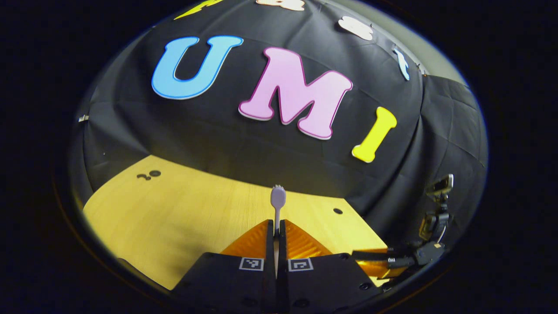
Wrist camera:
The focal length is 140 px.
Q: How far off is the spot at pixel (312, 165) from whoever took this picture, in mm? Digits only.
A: 577
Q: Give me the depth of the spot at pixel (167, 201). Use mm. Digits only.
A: 311
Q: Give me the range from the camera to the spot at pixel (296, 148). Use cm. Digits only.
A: 52.7
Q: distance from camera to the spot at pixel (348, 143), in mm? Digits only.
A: 553
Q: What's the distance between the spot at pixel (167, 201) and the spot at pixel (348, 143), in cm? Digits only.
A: 73.1
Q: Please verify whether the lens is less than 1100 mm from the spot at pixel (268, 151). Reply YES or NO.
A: YES
